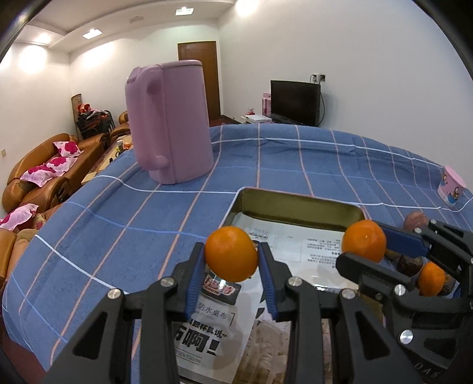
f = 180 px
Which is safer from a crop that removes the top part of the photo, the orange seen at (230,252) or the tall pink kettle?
the orange
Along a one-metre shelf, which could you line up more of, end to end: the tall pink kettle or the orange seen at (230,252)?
the orange
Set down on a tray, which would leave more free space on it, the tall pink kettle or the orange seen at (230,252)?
the orange
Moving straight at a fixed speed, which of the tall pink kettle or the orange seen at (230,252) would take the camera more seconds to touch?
the tall pink kettle
